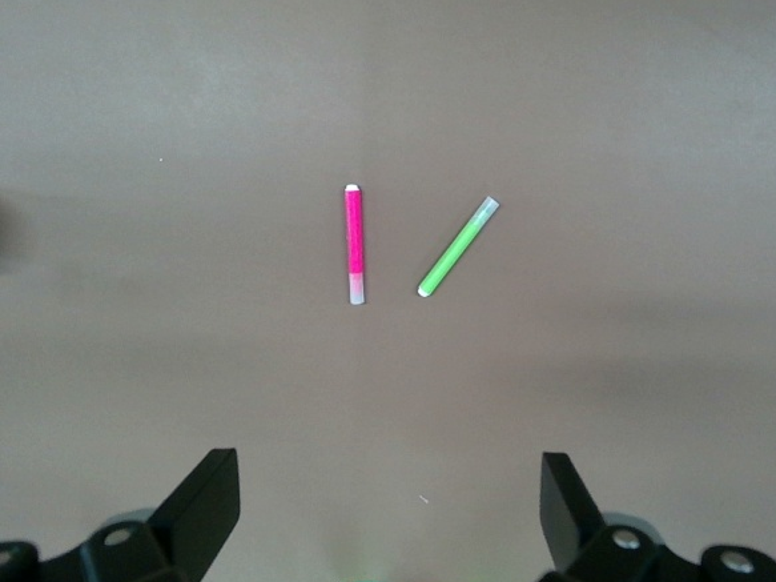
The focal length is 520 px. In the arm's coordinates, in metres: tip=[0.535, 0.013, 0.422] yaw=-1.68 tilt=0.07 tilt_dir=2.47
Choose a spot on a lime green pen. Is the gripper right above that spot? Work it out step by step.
Lime green pen: pixel (489, 205)
Spot straight below the gripper: (430, 263)
Offset right in the image ≈ 0.064 m
Offset up in the image ≈ 0.064 m
Image right, in the arm's axes = (cos(yaw), sin(yaw)) = (cos(-1.68), sin(-1.68)) = (-0.109, -0.994)
Image up, in the arm's axes = (-sin(yaw), cos(yaw)) = (0.994, -0.109)
Move = offset right × image right + offset up × image up = 0.064 × (-0.109, -0.994) + 0.064 × (0.994, -0.109) = (0.057, -0.071) m
Target = tip + move = (0.535, 0.013) + (0.057, -0.071) = (0.592, -0.058) m
Length of the move = √(0.057² + (-0.071)²) = 0.091 m
Lined up (within 0.02 m)? 0.091 ≥ 0.02, so no
